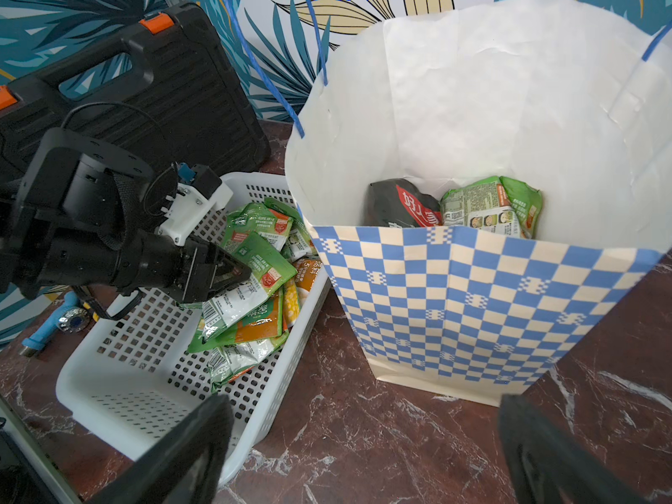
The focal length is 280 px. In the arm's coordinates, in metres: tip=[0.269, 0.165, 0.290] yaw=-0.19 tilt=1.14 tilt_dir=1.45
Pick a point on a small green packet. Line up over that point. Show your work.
Small green packet: pixel (253, 217)
Where the gripper would land: (405, 466)
Error right in the image ≈ -0.221 m
Error up in the image ≈ 0.311 m
Image right, in the arm's axes = (cos(yaw), sin(yaw)) = (cos(-0.19), sin(-0.19)) = (0.982, -0.189)
Image up, in the arm's axes = (-sin(yaw), cos(yaw)) = (0.189, 0.982)
Move = error right × image right + error up × image up = -0.221 × (0.982, -0.189) + 0.311 × (0.189, 0.982) = (-0.158, 0.347) m
Target = tip + move = (0.269, 0.165) + (-0.158, 0.347) = (0.111, 0.512) m
Length of the move = √((-0.158)² + 0.347²) = 0.381 m
Lined up to begin with (within 0.02 m)? 0.381 ≥ 0.02, so no
